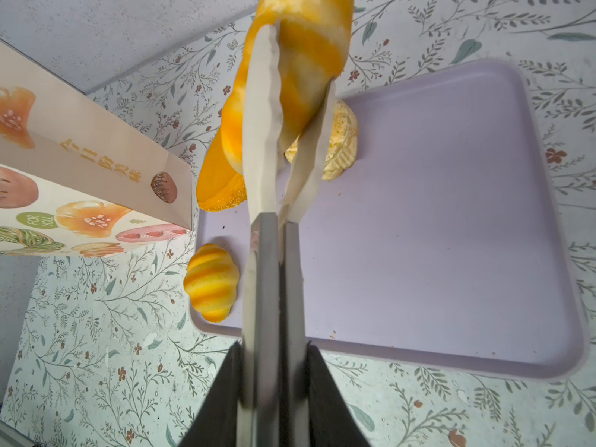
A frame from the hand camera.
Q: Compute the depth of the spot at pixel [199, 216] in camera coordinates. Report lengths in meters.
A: approx. 0.356 m
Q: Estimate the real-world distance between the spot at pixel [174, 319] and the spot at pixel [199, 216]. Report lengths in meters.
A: approx. 0.144 m
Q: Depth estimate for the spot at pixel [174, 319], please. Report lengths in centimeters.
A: approx. 34.9 cm
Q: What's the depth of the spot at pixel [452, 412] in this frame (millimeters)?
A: approx. 226 mm
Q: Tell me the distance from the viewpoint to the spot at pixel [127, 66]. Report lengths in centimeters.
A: approx. 57.5 cm
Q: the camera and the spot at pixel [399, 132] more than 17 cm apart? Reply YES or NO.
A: YES
